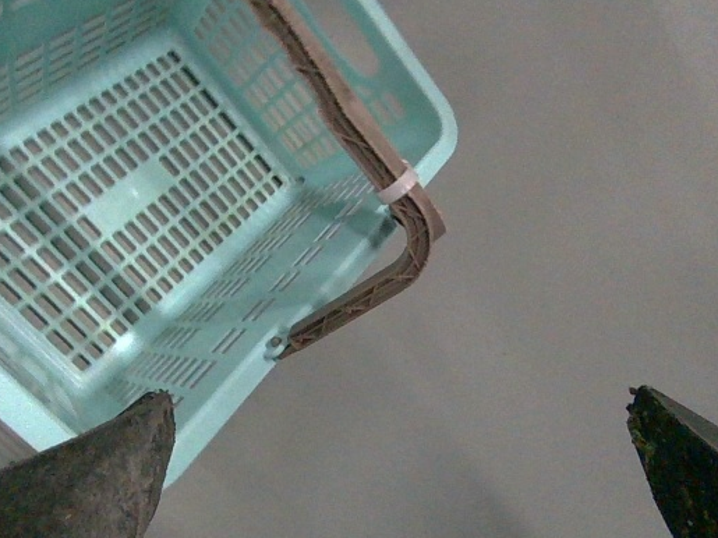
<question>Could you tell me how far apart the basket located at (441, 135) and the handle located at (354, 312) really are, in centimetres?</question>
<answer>20.5 centimetres.</answer>
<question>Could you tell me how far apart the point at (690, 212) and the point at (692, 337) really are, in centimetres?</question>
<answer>20.5 centimetres.</answer>
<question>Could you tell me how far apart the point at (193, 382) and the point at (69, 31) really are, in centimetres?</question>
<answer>27.1 centimetres.</answer>
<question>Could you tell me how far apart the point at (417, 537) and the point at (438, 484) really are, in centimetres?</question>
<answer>5.5 centimetres.</answer>
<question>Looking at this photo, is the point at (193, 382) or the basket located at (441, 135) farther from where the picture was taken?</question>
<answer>The basket located at (441, 135).</answer>
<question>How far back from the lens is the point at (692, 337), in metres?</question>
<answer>0.815 metres.</answer>
